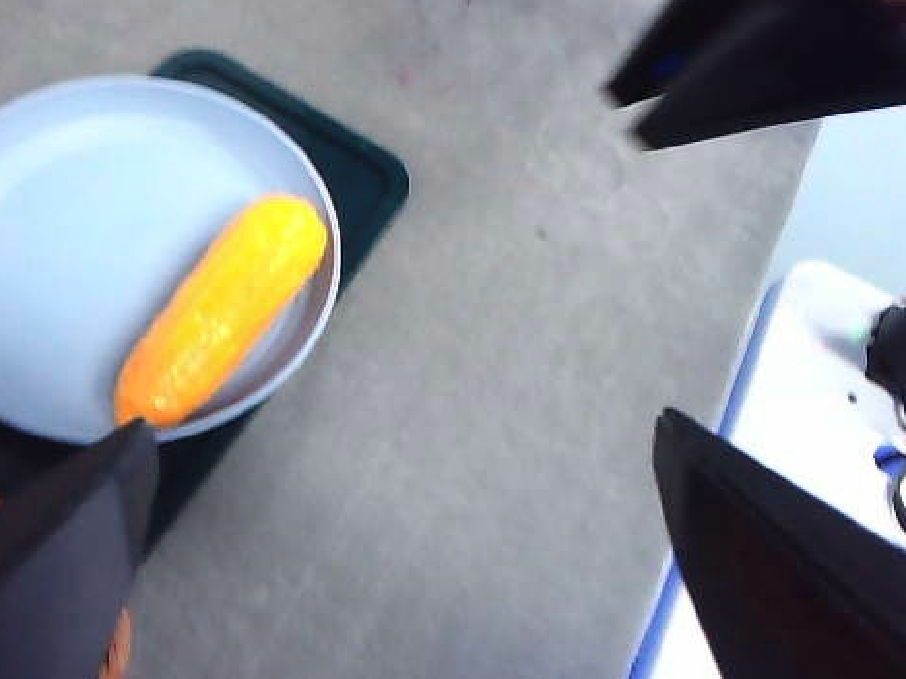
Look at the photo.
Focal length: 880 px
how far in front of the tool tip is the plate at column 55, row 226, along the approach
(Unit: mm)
Something like 324mm.

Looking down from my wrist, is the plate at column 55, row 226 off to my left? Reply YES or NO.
YES

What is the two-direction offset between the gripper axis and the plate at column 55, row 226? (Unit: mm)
Move the gripper 184mm left and 89mm down.

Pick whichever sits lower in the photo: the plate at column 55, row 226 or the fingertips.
The fingertips are lower in the photo.

